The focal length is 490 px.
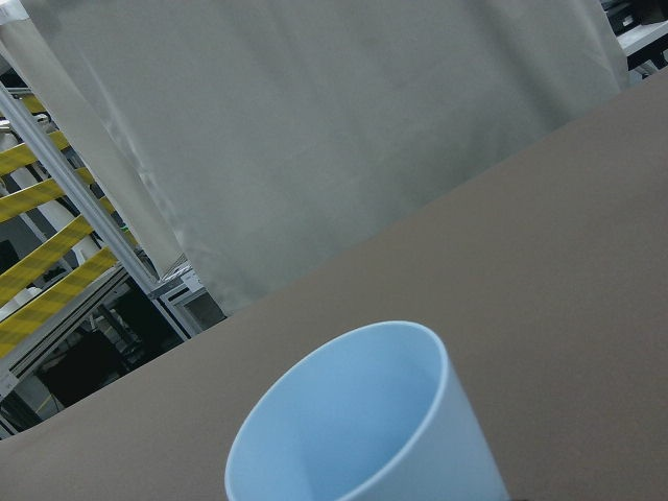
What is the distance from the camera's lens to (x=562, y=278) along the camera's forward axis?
28.5 centimetres

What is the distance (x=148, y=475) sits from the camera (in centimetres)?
35.7

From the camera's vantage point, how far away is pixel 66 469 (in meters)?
0.452

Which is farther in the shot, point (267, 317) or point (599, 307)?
point (267, 317)

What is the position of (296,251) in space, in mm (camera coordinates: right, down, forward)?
(-89, -6, 1145)

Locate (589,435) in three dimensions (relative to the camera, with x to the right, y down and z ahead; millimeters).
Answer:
(99, 71, 189)

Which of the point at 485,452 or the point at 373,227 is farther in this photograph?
the point at 373,227

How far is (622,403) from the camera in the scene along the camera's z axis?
193mm

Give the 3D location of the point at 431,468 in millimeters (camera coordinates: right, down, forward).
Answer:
(25, 56, 127)

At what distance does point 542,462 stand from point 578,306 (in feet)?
0.320

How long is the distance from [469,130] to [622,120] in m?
0.642

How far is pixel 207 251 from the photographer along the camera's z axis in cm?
115.3

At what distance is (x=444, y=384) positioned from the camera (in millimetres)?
140

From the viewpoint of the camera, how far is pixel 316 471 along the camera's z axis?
0.592ft

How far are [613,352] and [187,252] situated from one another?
105.3 centimetres

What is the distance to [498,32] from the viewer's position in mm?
976

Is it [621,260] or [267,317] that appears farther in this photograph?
[267,317]

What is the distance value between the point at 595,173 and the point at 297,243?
32.18 inches

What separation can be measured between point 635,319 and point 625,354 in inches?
0.91

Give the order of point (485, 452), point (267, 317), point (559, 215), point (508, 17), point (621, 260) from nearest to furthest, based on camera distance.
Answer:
point (485, 452)
point (621, 260)
point (559, 215)
point (267, 317)
point (508, 17)

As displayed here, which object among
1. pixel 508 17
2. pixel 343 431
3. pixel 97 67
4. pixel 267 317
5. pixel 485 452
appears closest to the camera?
pixel 485 452

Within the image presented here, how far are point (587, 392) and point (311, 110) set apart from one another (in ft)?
3.052

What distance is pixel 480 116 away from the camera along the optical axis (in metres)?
1.046
